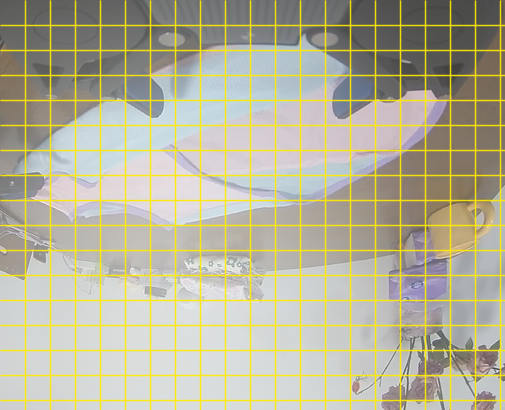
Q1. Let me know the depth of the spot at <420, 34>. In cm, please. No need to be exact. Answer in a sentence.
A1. It's about 5 centimetres away.

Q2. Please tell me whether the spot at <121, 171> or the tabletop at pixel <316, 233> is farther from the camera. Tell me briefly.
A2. the tabletop at pixel <316, 233>

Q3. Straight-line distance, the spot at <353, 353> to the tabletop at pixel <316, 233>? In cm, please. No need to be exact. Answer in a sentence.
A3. I get 44 centimetres.

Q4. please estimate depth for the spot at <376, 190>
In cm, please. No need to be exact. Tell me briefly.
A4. About 31 centimetres.

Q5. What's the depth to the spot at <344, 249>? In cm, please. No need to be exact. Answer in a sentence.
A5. I'd estimate 56 centimetres.

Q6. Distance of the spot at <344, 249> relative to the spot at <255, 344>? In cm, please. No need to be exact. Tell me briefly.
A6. Just about 41 centimetres.

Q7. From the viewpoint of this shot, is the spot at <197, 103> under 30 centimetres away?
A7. Yes

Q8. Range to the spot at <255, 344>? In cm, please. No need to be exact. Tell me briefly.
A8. Looks like 72 centimetres.

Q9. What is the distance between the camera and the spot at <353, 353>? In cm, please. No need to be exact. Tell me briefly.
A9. About 61 centimetres from the camera.

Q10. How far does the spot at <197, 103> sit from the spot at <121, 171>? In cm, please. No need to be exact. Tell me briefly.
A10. About 15 centimetres.

